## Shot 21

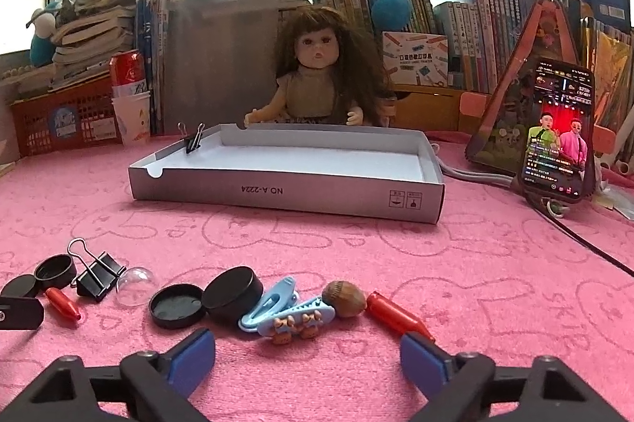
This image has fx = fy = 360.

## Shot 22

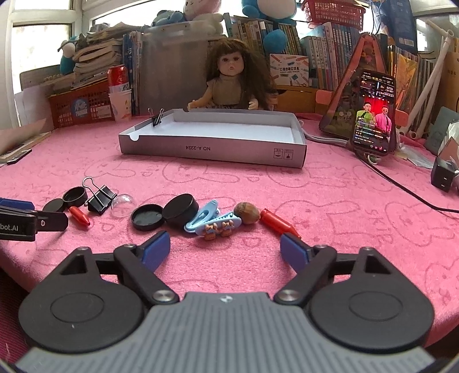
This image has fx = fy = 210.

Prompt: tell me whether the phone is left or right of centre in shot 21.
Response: Right

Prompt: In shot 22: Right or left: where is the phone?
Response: Right

